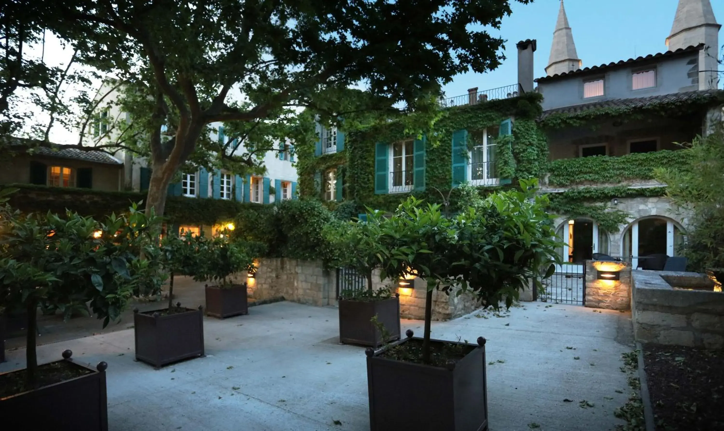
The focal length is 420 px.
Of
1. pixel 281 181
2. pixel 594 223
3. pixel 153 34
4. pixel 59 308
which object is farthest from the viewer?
pixel 281 181

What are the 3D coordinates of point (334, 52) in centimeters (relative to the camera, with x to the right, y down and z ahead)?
(-47, -278, 711)

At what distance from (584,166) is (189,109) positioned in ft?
44.8

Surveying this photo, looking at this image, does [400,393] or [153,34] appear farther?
[153,34]

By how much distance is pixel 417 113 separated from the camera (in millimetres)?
9422

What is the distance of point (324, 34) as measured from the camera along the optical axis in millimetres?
7133

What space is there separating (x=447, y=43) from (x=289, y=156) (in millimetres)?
19186

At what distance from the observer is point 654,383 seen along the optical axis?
446 cm

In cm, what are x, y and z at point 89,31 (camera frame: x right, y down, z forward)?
(-441, -299, 673)

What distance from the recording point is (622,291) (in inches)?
349

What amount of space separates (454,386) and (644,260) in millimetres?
12941

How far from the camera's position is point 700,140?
9000mm

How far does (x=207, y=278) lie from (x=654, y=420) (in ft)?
24.8

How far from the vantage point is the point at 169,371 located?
5250 mm

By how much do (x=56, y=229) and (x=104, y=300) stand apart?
729mm

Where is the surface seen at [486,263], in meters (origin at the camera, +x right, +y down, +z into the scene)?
(0.90, 0.35, 3.01)

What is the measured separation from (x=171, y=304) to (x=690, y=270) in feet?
42.4

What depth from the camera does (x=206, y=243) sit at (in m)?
8.10

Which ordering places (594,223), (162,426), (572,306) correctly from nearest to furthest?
(162,426) < (572,306) < (594,223)

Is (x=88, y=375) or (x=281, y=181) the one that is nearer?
(x=88, y=375)

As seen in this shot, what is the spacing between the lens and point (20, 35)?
6.85m

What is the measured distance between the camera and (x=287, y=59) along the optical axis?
7.77m

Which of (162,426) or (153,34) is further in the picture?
(153,34)
